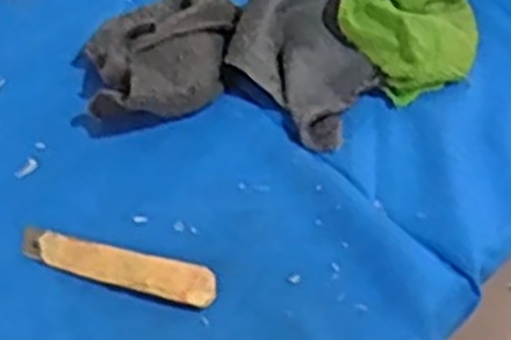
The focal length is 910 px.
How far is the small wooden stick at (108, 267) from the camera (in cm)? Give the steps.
Edge pixels: (22, 246), (217, 291)
True size ≈ 10.4 cm
Size in the image = √((217 − 22)² + (291 − 246)²) = 200 px
Distance from the camera = focal length × true size / size in the image = 910 × 10.4 / 200 = 47.3 cm
